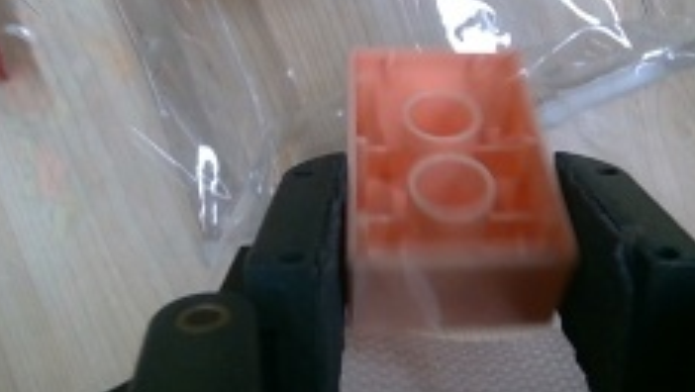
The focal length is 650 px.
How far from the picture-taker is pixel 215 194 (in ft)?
0.787

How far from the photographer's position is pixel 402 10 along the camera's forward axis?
23.9 cm

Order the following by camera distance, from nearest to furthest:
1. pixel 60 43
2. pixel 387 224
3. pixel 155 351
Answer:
pixel 155 351, pixel 387 224, pixel 60 43

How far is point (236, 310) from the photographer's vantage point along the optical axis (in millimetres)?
69

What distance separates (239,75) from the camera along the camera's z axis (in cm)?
23.4

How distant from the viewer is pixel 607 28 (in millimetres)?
252

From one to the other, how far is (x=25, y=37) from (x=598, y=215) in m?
0.206

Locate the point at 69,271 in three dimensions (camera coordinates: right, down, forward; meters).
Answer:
(-0.097, 0.026, 0.237)

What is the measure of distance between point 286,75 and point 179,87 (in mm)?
38

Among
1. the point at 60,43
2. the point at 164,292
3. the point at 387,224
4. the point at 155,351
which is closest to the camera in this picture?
the point at 155,351

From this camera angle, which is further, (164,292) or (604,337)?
(164,292)

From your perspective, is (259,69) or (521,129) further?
(259,69)

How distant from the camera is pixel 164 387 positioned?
0.193ft

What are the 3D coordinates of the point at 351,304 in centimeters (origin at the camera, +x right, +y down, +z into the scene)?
(0.1, 1.4, 8.5)

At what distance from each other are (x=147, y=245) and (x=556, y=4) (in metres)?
0.181

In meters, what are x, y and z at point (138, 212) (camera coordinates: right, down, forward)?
(-0.074, 0.005, 0.237)

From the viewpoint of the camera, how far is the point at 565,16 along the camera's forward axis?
0.249m

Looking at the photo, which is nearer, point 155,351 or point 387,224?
point 155,351

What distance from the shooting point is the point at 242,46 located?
23.2 cm

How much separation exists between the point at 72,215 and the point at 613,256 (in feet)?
0.670

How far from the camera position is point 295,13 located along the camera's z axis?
0.233m

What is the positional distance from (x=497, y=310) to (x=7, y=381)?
0.213 m

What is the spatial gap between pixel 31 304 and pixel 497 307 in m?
0.201
